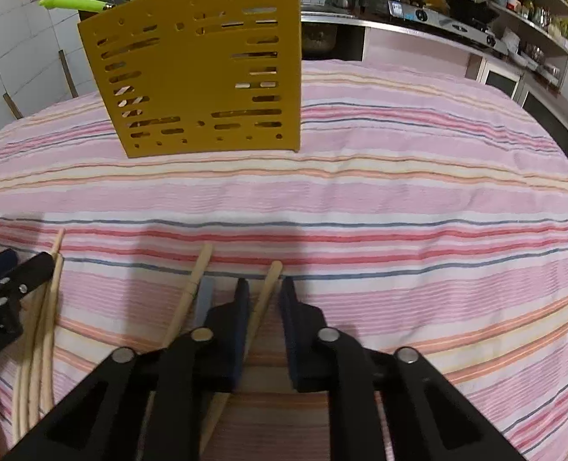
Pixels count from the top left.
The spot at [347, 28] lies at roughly 72 centimetres from the camera.
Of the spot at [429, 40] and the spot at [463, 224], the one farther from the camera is the spot at [429, 40].
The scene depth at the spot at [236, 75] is 14 centimetres.
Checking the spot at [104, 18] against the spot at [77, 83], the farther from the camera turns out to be the spot at [77, 83].
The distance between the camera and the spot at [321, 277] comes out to 13 centimetres.
